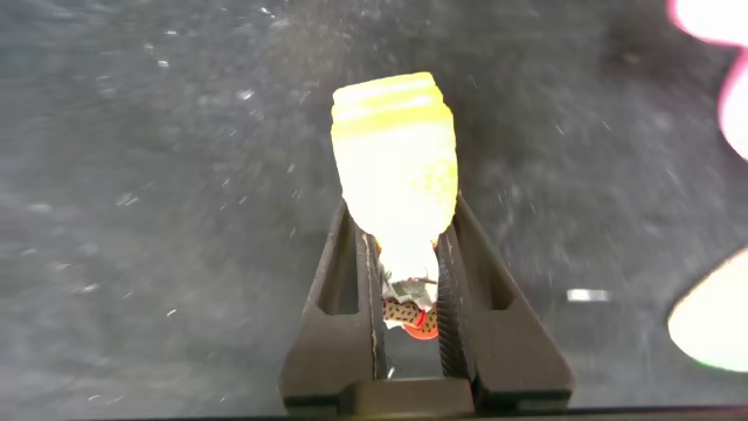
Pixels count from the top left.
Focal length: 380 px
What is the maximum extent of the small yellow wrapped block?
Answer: ~4.9cm.
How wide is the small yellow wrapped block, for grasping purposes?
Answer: ~2.7cm.
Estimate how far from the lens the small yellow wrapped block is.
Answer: ~8.2cm.
